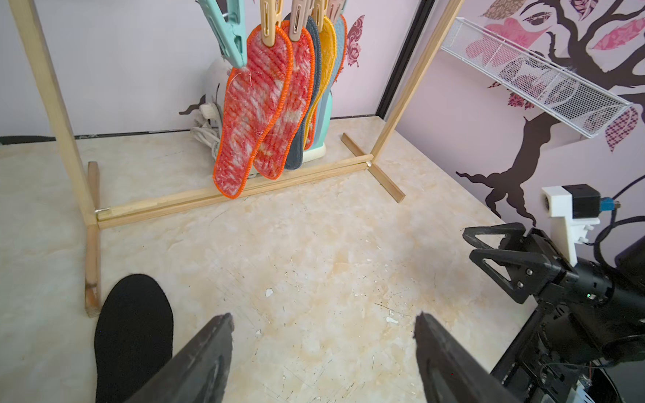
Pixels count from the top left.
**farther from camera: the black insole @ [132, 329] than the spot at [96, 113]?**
no

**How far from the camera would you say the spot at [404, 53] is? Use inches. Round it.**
35 in

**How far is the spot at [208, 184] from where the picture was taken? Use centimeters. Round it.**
50 cm

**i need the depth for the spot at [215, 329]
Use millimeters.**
88 mm

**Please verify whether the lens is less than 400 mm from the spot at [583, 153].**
no

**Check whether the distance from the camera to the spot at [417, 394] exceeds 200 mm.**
yes

